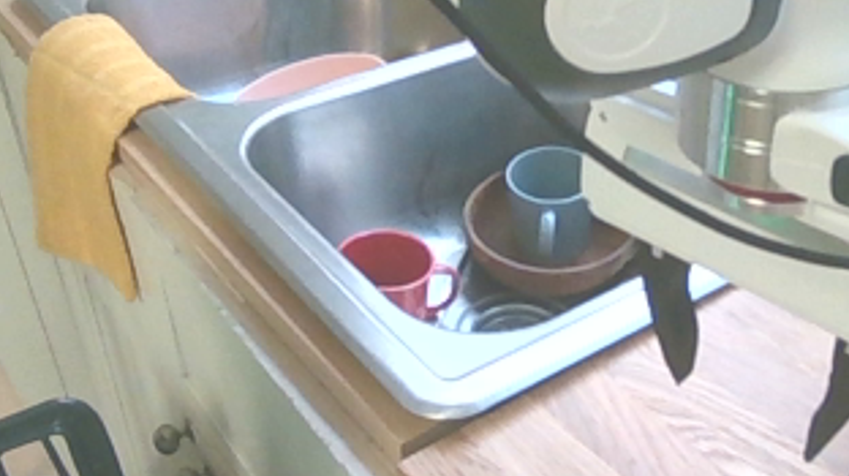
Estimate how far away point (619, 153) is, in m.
0.509
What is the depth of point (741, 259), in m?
0.485
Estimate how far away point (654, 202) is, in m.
0.508
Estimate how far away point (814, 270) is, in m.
0.456
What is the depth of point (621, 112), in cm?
49.4
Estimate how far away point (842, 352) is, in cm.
47.8
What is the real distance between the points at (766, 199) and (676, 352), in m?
0.146
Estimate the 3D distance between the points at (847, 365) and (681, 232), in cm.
9.6
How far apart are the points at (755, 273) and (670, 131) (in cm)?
7.4
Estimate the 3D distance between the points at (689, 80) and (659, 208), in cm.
9.6
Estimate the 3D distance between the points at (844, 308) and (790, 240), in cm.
3.6
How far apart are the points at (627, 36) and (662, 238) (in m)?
0.184
